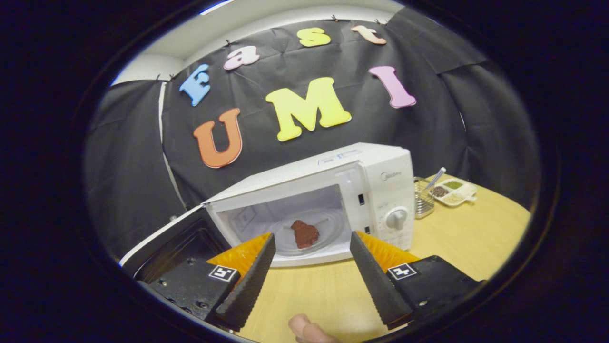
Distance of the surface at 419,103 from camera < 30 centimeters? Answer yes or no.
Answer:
No.
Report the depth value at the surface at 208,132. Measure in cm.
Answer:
Around 65.6 centimeters.
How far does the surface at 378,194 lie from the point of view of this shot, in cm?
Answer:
Around 21.9 centimeters.
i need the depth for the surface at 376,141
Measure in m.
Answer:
Around 0.630 meters.
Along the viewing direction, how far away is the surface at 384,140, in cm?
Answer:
Around 62.3 centimeters.
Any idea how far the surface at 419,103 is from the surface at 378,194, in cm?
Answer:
Around 74.6 centimeters.
